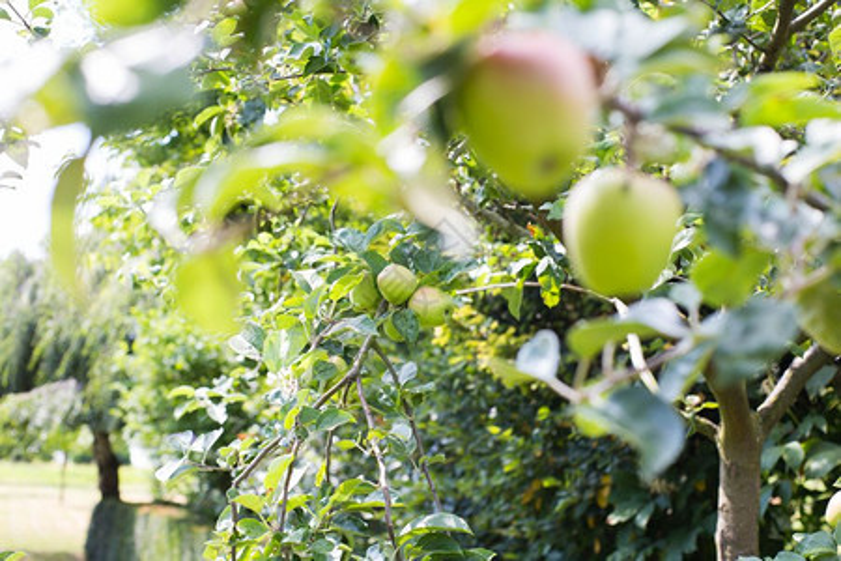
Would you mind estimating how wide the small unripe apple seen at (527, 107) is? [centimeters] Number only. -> 5.9
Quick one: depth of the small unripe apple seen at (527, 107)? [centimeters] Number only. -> 56.9
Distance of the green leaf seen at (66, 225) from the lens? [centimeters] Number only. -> 59.9
